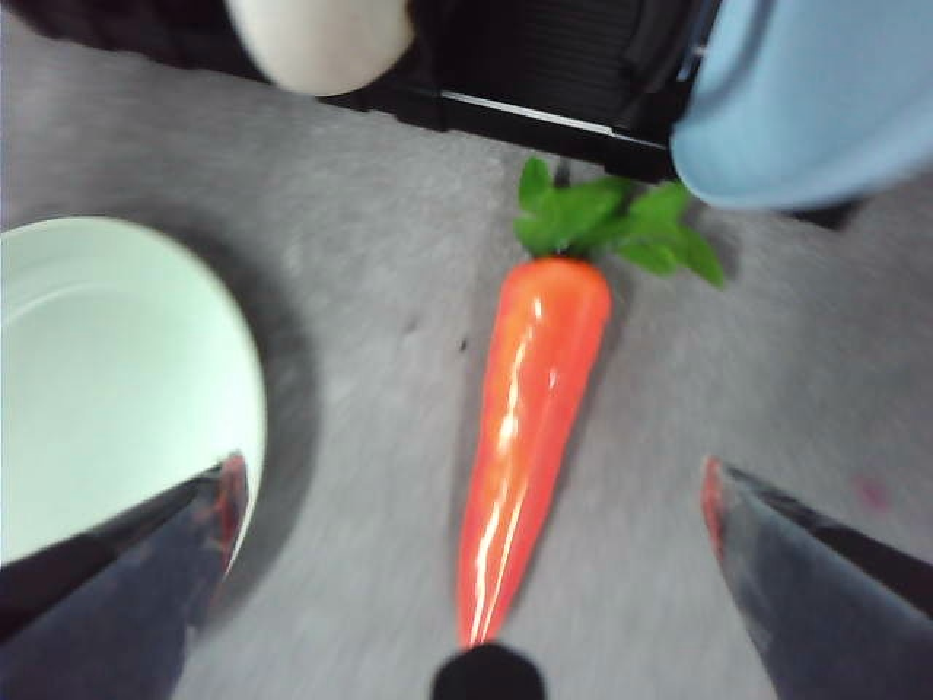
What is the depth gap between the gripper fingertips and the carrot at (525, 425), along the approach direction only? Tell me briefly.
9.0 cm along the approach axis.
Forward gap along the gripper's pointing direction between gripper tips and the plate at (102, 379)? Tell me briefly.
15.3 cm ahead.
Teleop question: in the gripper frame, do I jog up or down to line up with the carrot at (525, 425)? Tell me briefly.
Shift down.
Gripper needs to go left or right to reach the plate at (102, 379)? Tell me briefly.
Left, as far as I can tell.
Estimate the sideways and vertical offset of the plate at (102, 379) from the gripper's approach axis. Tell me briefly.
Shift 16.6 cm to the left and 4.7 cm down.
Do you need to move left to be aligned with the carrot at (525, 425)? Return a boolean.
false
